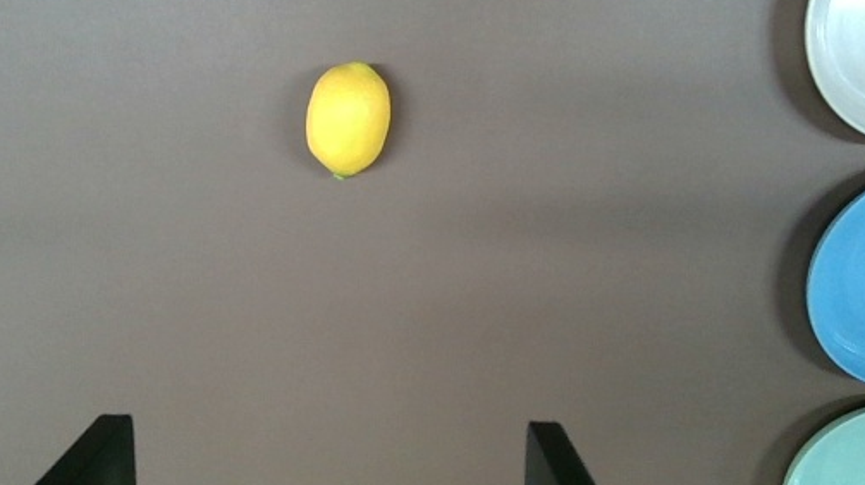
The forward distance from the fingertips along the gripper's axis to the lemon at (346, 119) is 33cm.
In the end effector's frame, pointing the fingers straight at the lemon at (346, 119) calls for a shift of 1cm left and 9cm up.
